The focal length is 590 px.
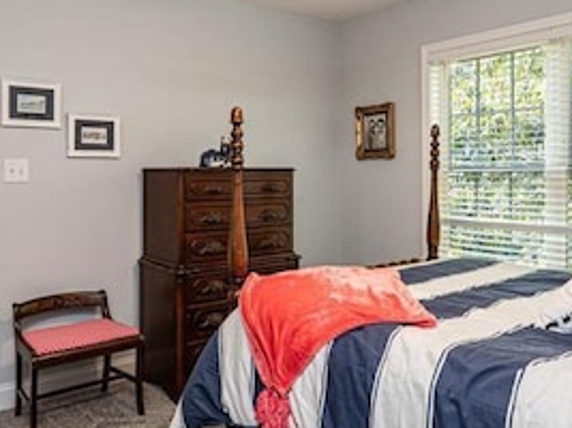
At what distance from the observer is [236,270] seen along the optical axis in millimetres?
2680

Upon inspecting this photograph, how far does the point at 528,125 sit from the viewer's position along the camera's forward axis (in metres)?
3.53

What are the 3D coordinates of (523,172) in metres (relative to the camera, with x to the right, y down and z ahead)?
(1.40, -0.26, 3.56)

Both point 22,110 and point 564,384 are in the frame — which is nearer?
point 564,384

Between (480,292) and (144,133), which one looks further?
(144,133)

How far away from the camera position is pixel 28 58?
3.12m

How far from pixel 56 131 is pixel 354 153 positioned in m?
2.18

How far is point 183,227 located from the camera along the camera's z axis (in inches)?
128

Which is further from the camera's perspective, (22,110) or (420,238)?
(420,238)

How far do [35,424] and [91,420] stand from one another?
36 cm

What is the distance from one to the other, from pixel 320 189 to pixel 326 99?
703 millimetres

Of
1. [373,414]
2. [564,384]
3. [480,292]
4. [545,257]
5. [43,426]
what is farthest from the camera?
[545,257]

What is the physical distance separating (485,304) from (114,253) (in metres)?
2.18

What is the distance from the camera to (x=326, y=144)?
4565 millimetres

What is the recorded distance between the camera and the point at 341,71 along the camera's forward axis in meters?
4.55

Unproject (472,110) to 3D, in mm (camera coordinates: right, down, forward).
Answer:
(1181, -679, 3791)

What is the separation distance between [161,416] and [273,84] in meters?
2.34

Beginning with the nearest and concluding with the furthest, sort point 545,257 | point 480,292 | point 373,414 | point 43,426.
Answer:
point 373,414 → point 480,292 → point 43,426 → point 545,257

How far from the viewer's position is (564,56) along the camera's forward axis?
3.30 metres

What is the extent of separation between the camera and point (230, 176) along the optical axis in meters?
3.32

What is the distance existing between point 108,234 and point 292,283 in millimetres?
1682

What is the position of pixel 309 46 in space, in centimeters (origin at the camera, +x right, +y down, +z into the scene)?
(17, -129, 440)

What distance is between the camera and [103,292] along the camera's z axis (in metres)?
3.45
